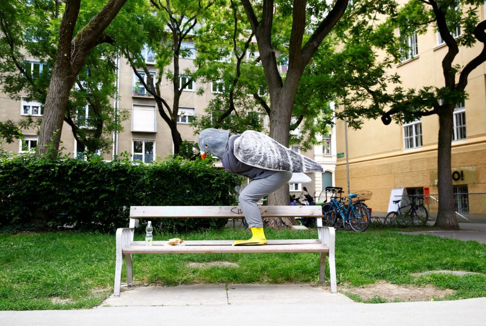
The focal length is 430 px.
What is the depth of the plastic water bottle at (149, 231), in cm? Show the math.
Edges: (149, 220), (149, 245)
True size ≈ 28.5 cm
Size in pixels = 245 − 220 = 25 px
Distance from the camera = focal length × true size / size in pixels = 430 × 28.5 / 25 = 490.2 cm
